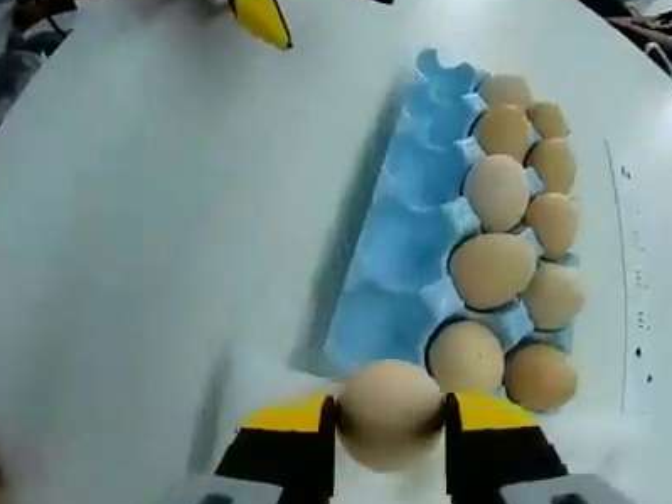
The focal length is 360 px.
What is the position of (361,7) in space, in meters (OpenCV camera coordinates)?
(0.016, -0.237, 0.287)

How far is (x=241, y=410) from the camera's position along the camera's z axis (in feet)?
0.473

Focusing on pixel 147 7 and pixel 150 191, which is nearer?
pixel 150 191

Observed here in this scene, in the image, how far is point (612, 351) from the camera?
0.220 m

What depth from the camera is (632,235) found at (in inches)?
10.50

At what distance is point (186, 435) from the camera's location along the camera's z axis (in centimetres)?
15.9

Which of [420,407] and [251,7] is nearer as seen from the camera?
[420,407]

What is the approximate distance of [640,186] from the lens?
0.299 m

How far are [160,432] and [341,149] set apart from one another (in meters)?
0.205

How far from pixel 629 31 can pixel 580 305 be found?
6.648 feet

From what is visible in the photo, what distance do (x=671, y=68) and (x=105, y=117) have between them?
2.197 metres

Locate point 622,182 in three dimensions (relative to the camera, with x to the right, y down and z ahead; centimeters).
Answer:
(30.9, -7.3, 28.9)

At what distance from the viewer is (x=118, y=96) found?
0.692 feet

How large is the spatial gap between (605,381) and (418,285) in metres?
0.194

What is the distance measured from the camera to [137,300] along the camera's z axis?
176 millimetres

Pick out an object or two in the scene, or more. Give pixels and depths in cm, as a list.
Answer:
- blue egg tray [383, 219]: 18.7 cm
- round white table [133, 252]: 18.4 cm

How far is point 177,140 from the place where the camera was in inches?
8.26

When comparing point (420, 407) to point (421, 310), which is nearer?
point (420, 407)
